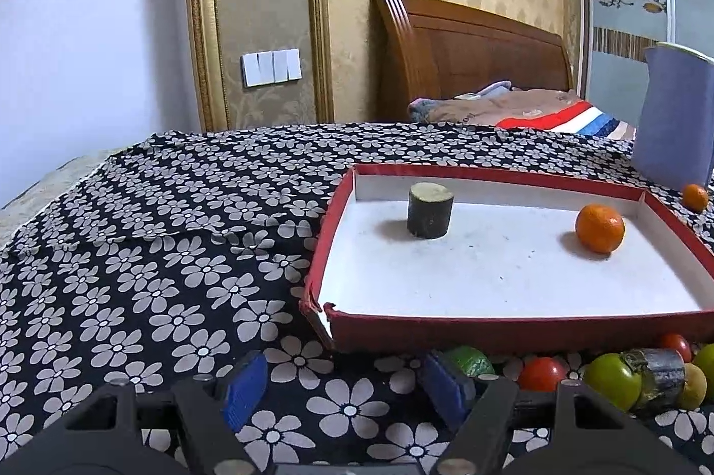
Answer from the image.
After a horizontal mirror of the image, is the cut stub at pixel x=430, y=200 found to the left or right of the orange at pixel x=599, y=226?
Right
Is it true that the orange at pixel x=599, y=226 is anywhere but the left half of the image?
Yes
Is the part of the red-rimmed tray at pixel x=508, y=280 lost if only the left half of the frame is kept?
Yes
